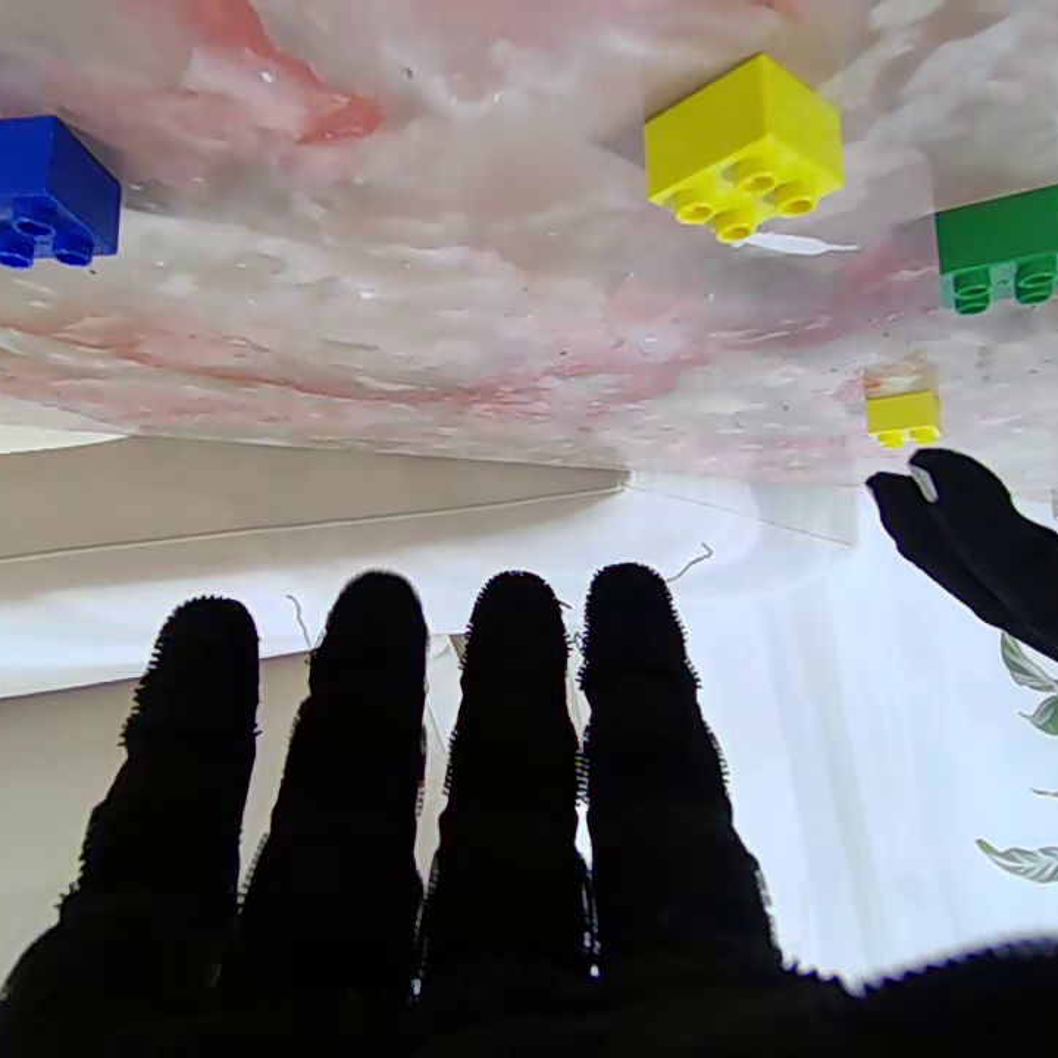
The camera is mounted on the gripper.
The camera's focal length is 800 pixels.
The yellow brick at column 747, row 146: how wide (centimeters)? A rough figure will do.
4 centimeters.

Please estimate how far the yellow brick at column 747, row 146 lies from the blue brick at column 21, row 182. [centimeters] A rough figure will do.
16 centimeters.

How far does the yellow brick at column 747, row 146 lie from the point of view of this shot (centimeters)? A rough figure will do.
17 centimeters.

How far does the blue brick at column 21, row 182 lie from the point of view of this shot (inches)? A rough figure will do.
7 inches.

